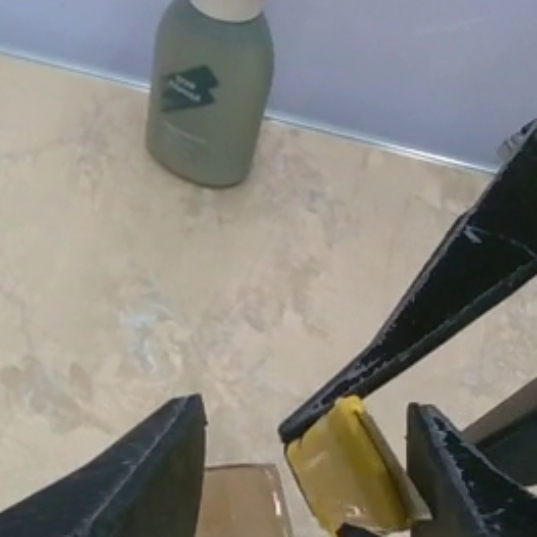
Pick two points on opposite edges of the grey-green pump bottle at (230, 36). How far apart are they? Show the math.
Physical span ≈ 7.5 cm
Opposite edges: (162, 19), (273, 47)
Apparent span = √((273 - 162)² + (47 - 19)²) = 114 px
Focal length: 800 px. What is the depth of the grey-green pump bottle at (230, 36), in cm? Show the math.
Distance from the camera = focal length × physical span / apparent span = 800 × 7.5 / 114 = 52.6 cm
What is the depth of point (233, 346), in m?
0.52
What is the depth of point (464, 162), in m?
0.76
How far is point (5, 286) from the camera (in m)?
0.50
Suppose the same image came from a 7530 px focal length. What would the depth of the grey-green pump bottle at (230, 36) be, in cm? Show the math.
Distance from the camera = focal length × physical span / apparent span = 7530 × 7.5 / 114 = 495.4 cm
